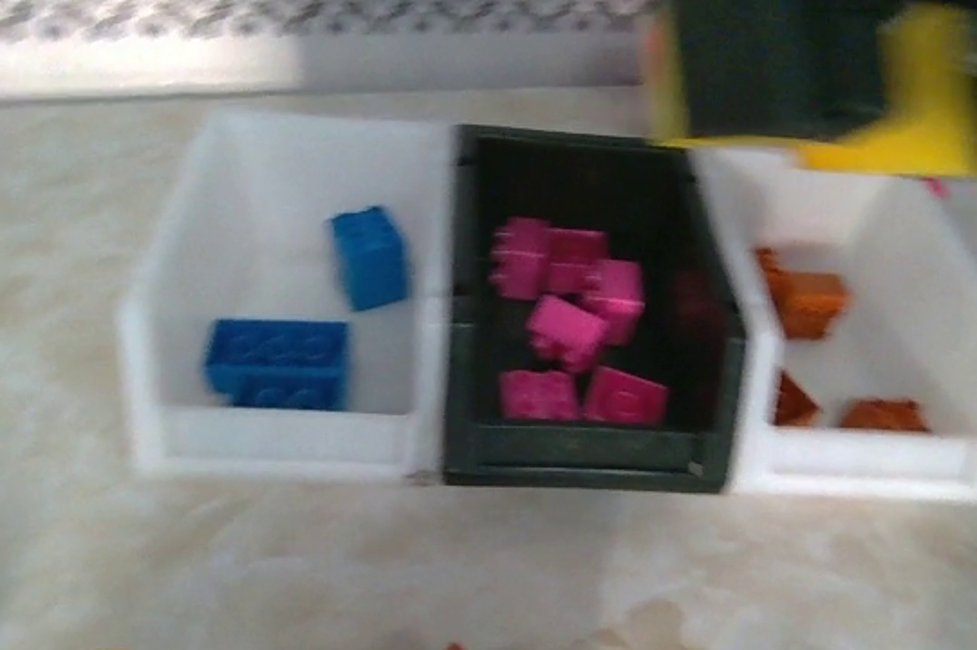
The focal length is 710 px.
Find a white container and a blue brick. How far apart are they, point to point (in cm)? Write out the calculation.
White container: pixel (927, 333), depth ≈ 34.1 cm
Blue brick: pixel (369, 242), depth ≈ 35.3 cm
Offset in the image plane ≈ 27.5 cm
Depth offset = 35.3 − 34.1 = 1.2 cm
Straight-line distance = √(offset in the image plane² + depth offset²) = √(27.5² + 1.2²) = 27.5 cm
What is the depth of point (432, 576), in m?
0.293
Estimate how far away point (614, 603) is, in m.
0.293
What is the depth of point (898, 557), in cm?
31.7
